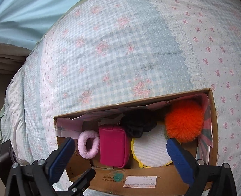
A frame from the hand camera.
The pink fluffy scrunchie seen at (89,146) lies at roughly 24.3 cm from the camera.
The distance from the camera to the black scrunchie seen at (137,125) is 18.7 cm.
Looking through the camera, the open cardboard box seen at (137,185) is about 15.7 cm away.
